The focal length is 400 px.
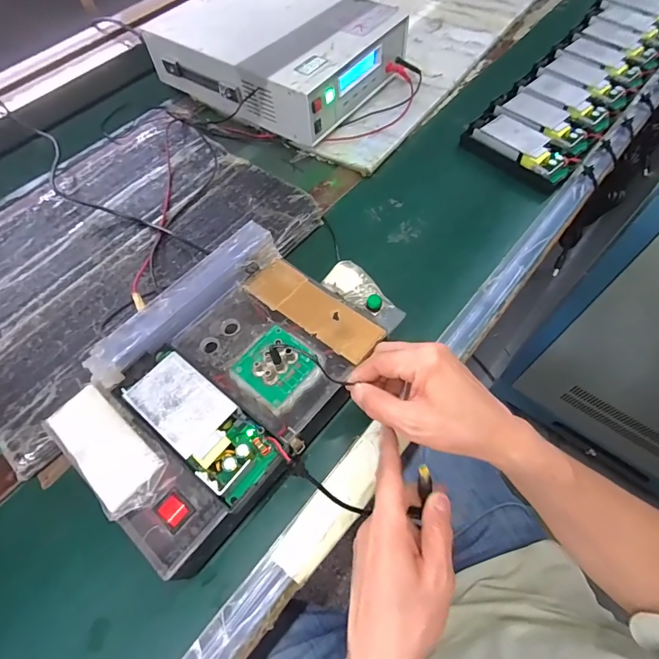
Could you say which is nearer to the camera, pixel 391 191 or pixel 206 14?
pixel 391 191

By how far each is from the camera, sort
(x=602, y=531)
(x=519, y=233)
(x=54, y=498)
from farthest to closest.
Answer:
(x=519, y=233) → (x=54, y=498) → (x=602, y=531)

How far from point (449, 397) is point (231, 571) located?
0.905 feet

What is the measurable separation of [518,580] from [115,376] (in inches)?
20.67

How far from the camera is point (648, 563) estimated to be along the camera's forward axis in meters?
0.327

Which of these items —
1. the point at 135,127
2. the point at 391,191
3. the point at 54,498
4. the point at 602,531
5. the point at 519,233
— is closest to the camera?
the point at 602,531

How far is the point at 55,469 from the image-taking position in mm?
449

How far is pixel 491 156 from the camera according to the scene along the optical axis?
64.4 cm

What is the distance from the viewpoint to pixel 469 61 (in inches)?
30.44

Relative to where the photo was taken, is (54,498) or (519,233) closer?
(54,498)

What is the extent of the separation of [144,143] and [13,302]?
13.11 inches

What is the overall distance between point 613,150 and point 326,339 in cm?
59.8

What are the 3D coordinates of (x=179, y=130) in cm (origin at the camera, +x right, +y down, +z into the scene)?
(-25.7, -34.1, 69.2)

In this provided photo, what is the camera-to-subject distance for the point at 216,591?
385 mm

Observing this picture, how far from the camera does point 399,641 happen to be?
28.2 cm

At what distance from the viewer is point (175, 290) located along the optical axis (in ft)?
1.400

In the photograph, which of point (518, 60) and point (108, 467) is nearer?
point (108, 467)

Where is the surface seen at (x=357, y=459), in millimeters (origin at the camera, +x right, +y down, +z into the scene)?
(29, 134, 417)

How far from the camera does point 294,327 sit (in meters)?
0.437

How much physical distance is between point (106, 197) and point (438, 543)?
2.158 ft

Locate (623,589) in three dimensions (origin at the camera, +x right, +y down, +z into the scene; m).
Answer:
(0.248, 0.219, 0.340)

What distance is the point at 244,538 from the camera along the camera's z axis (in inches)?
15.92

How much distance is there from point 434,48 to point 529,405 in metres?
0.947
